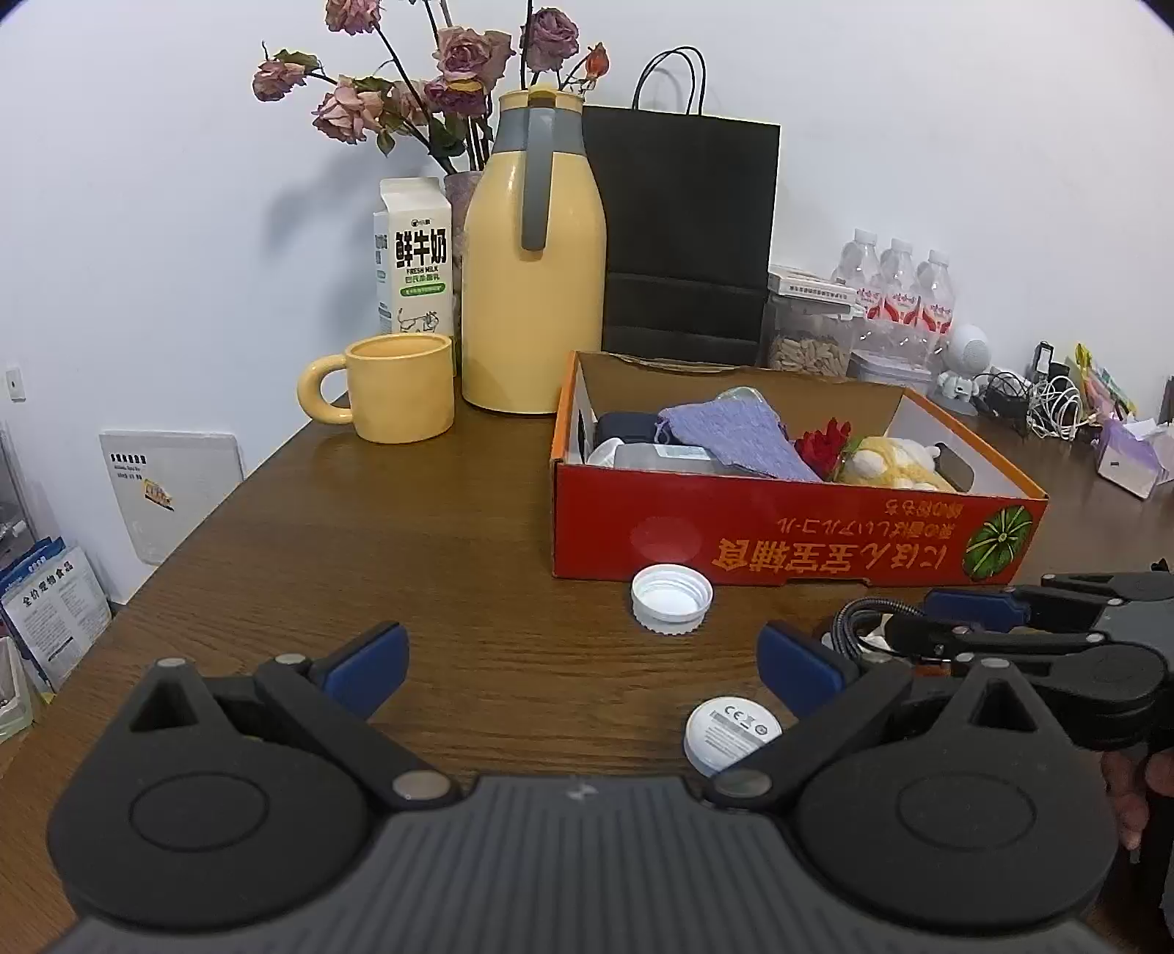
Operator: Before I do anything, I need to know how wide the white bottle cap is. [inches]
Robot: 1.7 in
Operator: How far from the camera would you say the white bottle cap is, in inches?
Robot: 10.5 in
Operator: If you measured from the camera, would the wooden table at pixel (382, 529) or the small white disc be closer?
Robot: The small white disc
